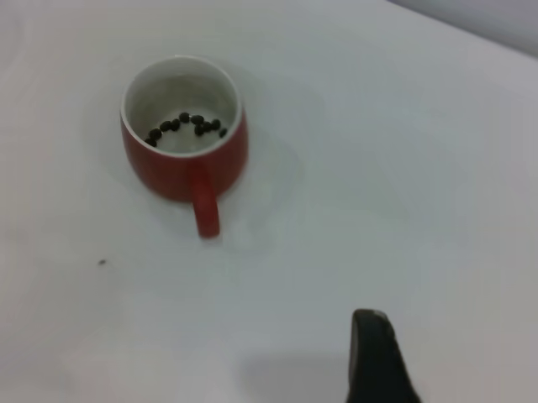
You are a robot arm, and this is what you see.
- Planning a pinch grasp on the handle at (204, 199): how wide is it?
- 16 millimetres
- What is the depth value of the handle at (204, 199)?
- 355 millimetres
